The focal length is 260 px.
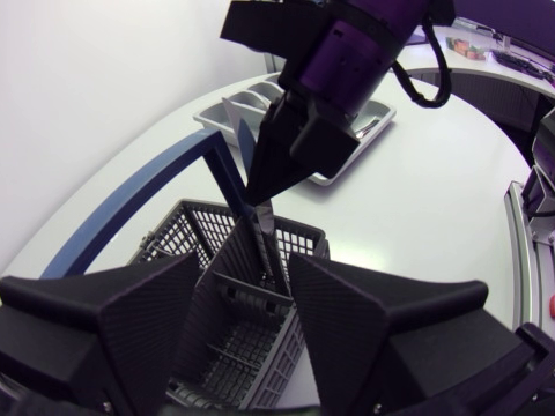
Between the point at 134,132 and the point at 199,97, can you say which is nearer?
the point at 134,132

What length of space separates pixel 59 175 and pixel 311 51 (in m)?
0.663

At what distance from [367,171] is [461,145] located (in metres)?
0.240

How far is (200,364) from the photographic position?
208 mm

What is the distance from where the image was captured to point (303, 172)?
16.9 cm

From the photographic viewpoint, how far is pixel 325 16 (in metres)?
0.112

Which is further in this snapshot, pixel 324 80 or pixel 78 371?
pixel 324 80

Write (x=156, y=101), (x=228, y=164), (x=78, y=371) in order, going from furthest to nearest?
(x=156, y=101), (x=228, y=164), (x=78, y=371)

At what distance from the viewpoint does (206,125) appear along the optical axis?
52.5cm

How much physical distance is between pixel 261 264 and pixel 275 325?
68 mm

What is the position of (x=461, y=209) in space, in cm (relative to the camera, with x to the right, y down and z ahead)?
(28.4, 0.9, 33.0)

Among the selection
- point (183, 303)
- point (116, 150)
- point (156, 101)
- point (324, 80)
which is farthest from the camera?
point (156, 101)

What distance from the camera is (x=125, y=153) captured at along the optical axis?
60.0 cm

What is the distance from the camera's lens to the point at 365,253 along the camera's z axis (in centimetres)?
31.6

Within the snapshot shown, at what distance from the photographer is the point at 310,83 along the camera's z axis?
133 mm

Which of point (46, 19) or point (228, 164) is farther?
point (46, 19)

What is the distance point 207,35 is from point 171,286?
100.3 cm

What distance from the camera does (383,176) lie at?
405mm

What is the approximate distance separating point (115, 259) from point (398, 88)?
0.784 meters

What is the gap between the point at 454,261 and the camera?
279mm

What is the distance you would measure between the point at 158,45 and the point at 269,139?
2.474ft

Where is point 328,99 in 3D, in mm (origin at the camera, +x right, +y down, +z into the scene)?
(30, -59, 134)

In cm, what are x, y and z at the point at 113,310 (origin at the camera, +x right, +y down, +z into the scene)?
(-3.1, 2.1, 4.1)
